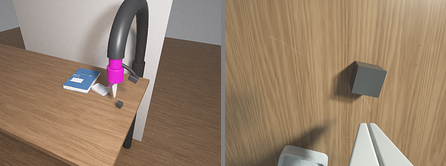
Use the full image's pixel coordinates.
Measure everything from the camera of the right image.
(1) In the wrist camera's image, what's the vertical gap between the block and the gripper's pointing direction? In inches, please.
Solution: It's 1.2 inches up.
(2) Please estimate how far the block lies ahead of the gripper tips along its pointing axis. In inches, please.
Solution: Close to 0.9 inches.
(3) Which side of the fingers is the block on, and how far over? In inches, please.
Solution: 0.1 inches to the right to line up with the block.
